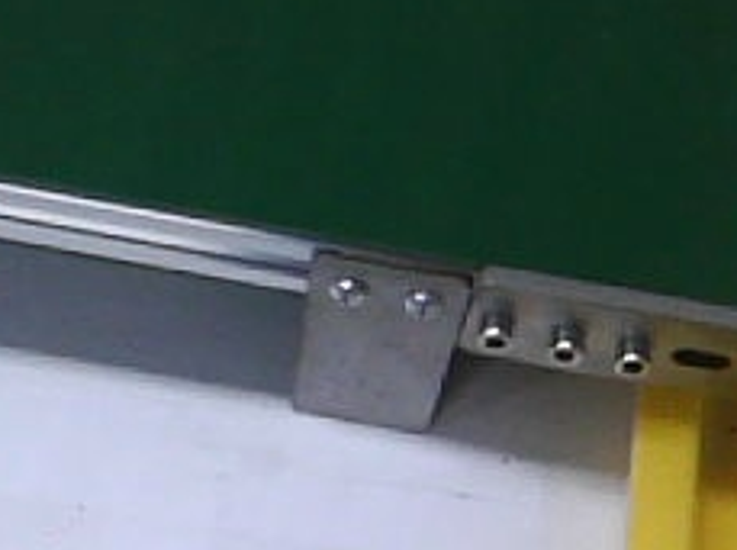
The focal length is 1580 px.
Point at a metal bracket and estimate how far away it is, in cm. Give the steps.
Position in the image: (384, 323)
Edge pixels: (304, 329), (453, 354)
Size in the image = √((453 - 304)² + (354 - 329)²) = 151 px
Actual size ≈ 3.3 cm
Depth = focal length × actual size / size in the image = 1580 × 3.3 / 151 = 34.5 cm
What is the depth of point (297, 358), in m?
0.360
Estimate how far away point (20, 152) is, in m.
0.325
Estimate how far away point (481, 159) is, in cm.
32.9
